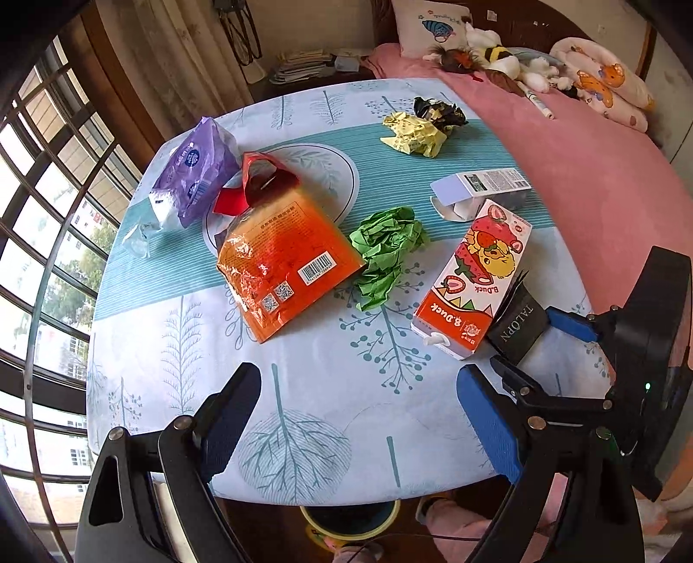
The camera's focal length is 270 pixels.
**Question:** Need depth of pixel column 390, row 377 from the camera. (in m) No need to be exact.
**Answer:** roughly 0.20 metres

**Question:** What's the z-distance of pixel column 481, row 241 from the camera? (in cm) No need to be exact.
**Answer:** roughly 19 centimetres

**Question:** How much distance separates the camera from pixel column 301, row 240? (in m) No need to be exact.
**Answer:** roughly 0.22 metres

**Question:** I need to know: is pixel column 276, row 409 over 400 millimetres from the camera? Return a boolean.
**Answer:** false

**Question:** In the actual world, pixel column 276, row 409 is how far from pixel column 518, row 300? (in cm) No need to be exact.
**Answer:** roughly 22 centimetres

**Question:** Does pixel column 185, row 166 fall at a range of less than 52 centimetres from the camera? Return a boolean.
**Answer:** true

